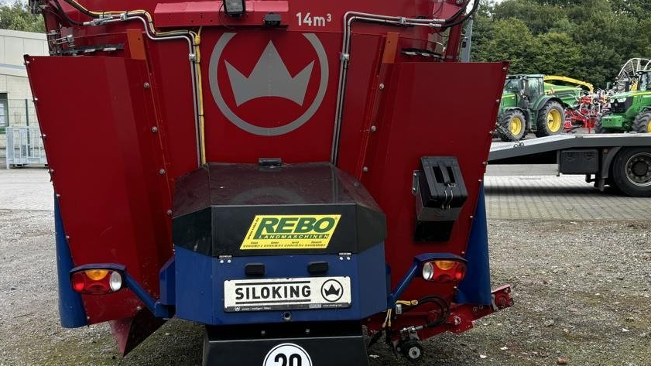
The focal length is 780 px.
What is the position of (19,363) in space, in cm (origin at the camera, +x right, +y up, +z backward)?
(-203, -120, -511)

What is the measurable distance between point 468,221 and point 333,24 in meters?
1.25

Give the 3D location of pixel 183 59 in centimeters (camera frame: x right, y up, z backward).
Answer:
(-67, 58, -367)

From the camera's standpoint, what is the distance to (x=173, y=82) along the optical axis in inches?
145

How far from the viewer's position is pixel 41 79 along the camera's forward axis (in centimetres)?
349

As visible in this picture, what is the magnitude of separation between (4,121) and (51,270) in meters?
17.5

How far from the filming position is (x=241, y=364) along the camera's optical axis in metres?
3.14

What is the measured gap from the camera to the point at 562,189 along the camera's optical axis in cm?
1587

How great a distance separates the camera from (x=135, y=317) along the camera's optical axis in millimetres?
4175

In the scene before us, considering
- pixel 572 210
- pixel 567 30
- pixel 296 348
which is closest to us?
pixel 296 348

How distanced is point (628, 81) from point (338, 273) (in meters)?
20.8

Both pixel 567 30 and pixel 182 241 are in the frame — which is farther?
pixel 567 30

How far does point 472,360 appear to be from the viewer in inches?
200

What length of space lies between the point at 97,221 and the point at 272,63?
114 centimetres

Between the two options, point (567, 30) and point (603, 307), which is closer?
point (603, 307)

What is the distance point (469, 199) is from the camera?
4083 millimetres

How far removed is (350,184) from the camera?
364 centimetres

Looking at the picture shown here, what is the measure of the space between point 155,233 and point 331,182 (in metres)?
0.96

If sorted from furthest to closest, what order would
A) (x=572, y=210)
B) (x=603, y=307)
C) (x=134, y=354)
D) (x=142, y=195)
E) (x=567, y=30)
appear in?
1. (x=567, y=30)
2. (x=572, y=210)
3. (x=603, y=307)
4. (x=134, y=354)
5. (x=142, y=195)

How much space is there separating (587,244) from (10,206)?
9390 millimetres

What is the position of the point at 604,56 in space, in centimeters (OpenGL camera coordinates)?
(2122, 958, -5982)

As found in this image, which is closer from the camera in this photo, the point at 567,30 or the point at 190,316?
the point at 190,316

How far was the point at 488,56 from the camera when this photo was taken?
58597 mm
